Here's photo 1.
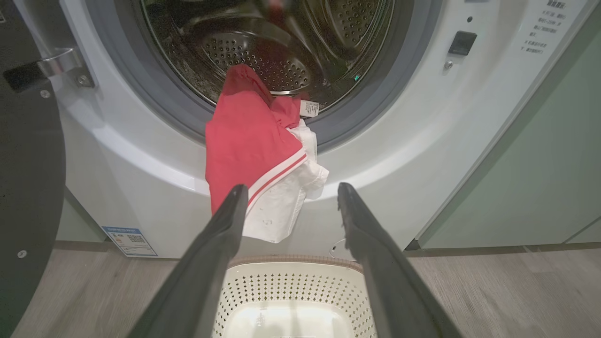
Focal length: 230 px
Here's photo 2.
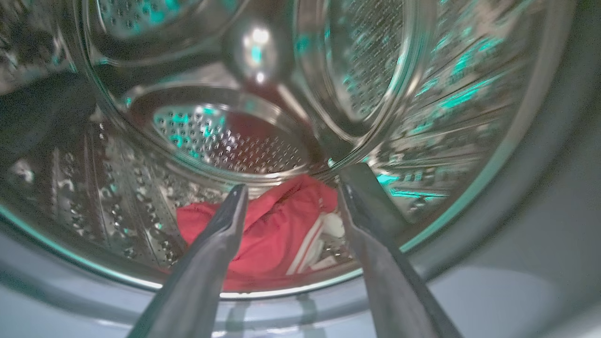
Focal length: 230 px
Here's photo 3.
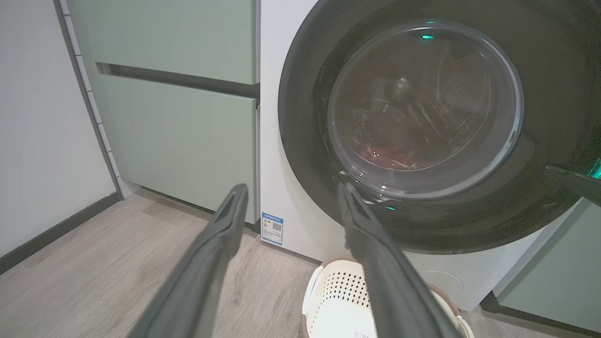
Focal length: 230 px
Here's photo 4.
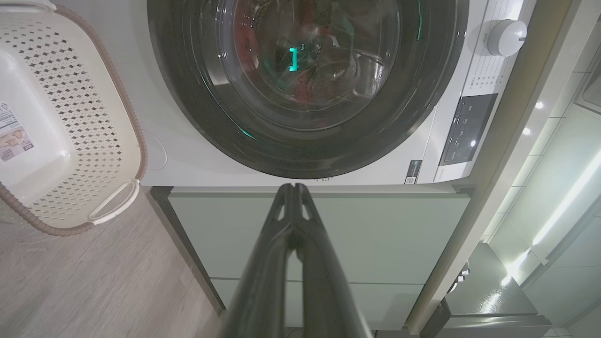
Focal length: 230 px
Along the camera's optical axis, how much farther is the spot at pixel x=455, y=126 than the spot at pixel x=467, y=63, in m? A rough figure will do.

0.07

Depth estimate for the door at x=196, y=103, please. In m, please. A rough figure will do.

0.42

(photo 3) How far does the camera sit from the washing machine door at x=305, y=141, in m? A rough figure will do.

0.48

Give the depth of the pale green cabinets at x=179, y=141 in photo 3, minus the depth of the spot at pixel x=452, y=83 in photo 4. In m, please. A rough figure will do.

0.25

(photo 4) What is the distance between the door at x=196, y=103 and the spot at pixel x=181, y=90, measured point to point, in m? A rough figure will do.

0.03

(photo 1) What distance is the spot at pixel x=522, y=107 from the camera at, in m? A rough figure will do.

0.28

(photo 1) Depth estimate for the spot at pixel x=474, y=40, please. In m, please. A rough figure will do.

0.23

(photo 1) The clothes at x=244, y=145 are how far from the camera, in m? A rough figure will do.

0.29

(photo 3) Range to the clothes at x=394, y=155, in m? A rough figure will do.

0.47

